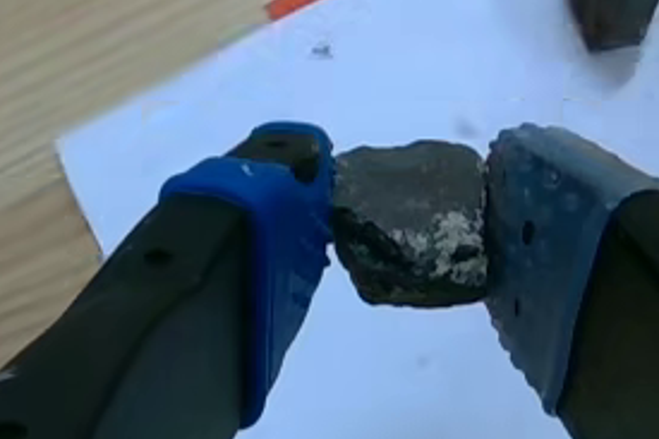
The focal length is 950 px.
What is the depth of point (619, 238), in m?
0.103
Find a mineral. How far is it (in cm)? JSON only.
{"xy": [415, 236], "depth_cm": 13.3}
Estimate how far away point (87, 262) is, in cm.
22.6
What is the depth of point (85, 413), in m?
0.076
